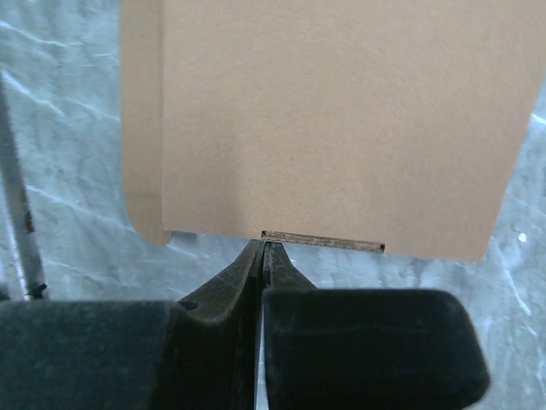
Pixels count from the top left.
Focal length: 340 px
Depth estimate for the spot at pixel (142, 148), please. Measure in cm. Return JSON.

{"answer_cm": 14.9}

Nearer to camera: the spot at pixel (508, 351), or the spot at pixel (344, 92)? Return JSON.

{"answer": "spot at pixel (344, 92)"}

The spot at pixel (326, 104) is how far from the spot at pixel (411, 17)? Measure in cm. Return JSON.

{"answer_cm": 4.0}

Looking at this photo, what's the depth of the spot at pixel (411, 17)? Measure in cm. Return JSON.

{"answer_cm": 11.3}

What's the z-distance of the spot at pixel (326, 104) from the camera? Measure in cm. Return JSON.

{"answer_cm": 12.3}

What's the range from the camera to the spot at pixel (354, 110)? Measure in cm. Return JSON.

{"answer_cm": 12.3}

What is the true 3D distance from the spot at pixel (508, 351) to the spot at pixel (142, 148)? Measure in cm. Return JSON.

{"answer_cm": 22.1}

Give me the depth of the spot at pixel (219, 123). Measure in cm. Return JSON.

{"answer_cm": 12.8}

